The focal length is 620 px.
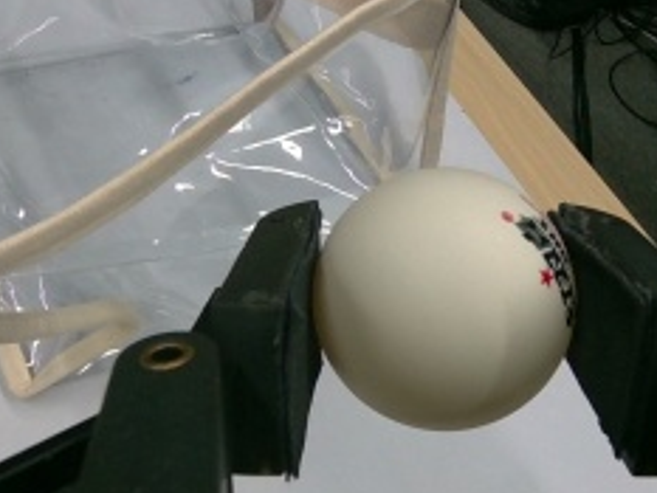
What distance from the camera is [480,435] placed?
343 mm

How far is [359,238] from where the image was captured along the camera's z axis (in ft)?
0.284

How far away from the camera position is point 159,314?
1.111ft

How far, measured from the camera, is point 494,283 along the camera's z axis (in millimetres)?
77

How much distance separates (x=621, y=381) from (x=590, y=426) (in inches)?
12.76

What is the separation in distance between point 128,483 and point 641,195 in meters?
1.504

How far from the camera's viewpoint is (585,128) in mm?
1409

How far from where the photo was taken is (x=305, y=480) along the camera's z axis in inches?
12.38

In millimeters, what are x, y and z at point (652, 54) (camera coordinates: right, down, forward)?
(910, -538, 1612)

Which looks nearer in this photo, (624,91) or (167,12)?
(167,12)

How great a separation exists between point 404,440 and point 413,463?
1.2 cm

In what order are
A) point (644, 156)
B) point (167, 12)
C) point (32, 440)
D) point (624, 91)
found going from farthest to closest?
1. point (624, 91)
2. point (644, 156)
3. point (167, 12)
4. point (32, 440)

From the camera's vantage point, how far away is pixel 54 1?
422 millimetres

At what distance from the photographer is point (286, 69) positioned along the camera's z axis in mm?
191

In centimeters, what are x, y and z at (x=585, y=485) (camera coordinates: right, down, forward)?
(14.6, 13.6, 34.1)

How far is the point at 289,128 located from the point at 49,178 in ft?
0.487

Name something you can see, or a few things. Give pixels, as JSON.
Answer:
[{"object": "white ball", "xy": [432, 302]}]

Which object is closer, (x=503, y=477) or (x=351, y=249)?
(x=351, y=249)
